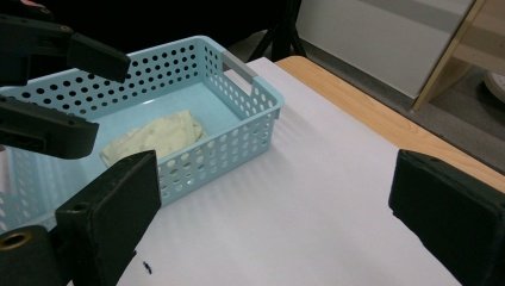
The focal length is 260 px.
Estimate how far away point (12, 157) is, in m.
0.278
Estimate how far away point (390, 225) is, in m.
0.284
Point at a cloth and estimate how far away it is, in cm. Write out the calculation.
Pixel: (157, 134)
Opposite edges: (105, 163), (197, 120)
Apparent size = √((197 − 105)² + (163 − 120)²) = 102 px
True size ≈ 12.9 cm
Distance from the camera = focal length × true size / apparent size = 260 × 12.9 / 102 = 32.9 cm
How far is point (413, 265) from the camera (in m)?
0.256
